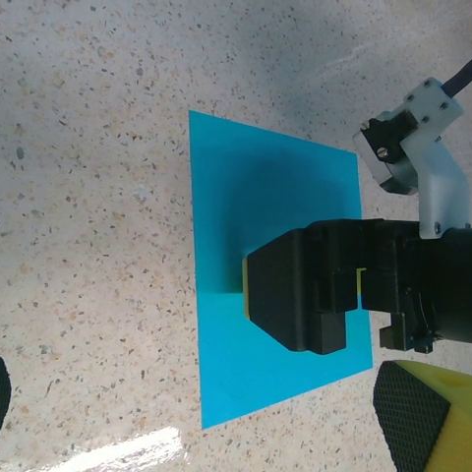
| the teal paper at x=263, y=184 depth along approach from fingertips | 0.189 metres |
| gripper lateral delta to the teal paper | 0.049 metres right |
